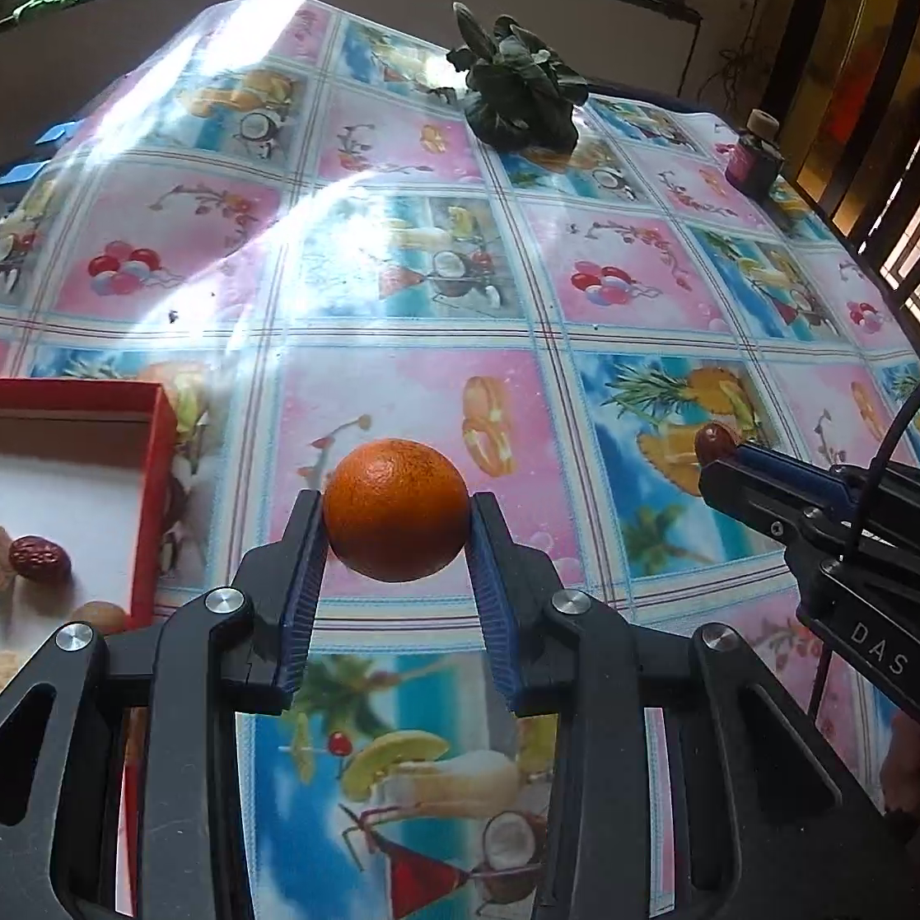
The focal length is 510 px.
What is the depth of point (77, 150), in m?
0.302
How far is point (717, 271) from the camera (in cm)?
32.4
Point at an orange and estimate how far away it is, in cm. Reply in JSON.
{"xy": [393, 502], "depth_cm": 10.5}
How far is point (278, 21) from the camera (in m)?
0.409
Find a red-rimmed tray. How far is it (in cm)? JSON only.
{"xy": [63, 460], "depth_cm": 19.8}
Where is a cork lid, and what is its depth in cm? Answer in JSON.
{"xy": [763, 126], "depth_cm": 37.1}
